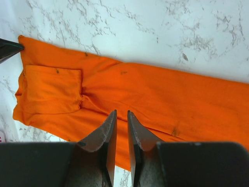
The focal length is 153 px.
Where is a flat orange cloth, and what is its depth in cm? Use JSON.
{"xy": [155, 89], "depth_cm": 26.6}
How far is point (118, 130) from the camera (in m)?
0.298
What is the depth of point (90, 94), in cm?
32.0
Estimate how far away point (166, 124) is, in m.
0.262
